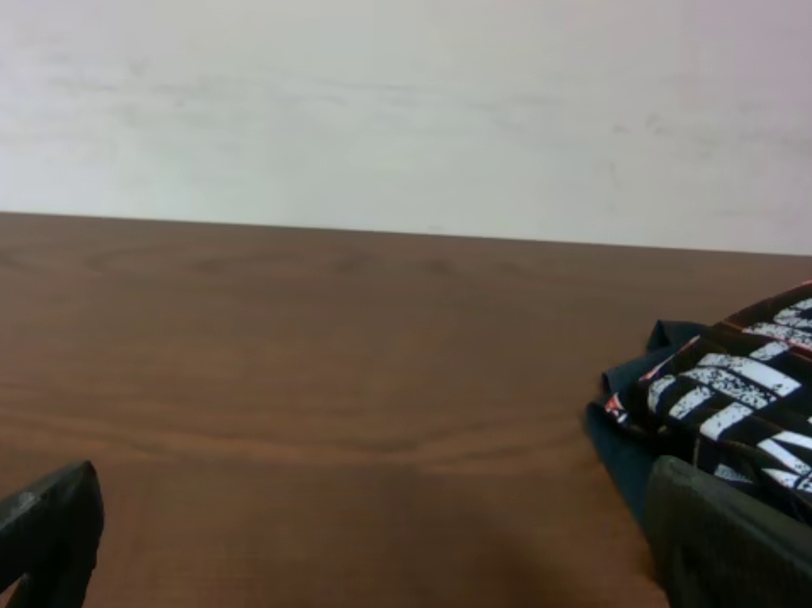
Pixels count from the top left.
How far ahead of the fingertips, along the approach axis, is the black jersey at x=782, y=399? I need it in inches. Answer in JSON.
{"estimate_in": 5.3}
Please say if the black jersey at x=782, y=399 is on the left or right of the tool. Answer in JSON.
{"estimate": "right"}
